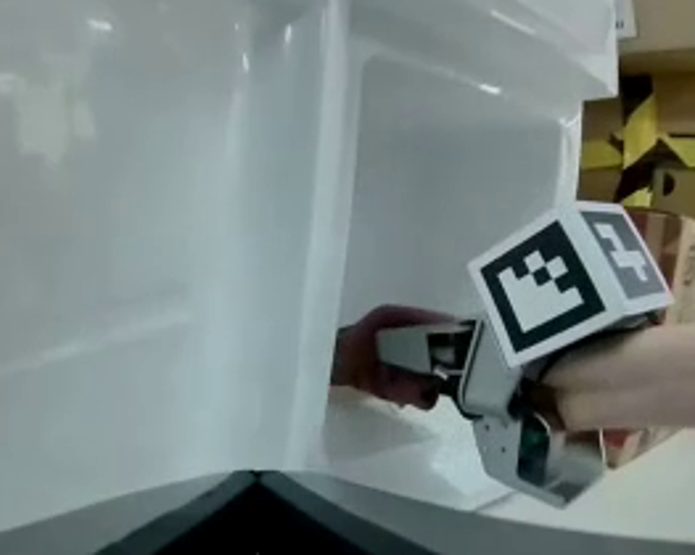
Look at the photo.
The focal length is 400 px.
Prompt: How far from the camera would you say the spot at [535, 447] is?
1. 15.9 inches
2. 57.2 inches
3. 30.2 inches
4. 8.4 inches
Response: 4.

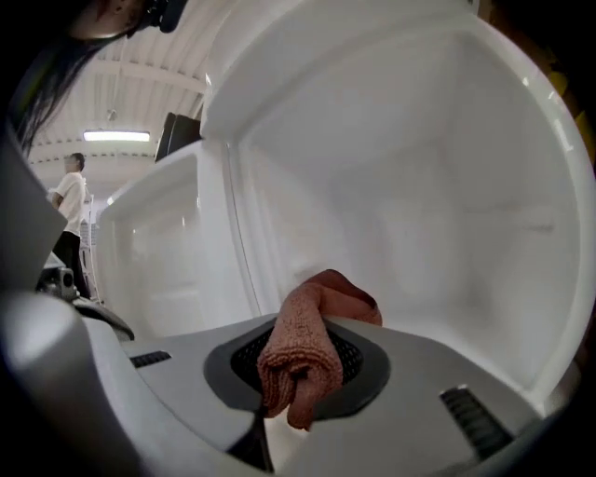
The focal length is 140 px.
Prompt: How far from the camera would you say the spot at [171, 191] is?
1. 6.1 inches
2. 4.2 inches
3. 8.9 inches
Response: 1.

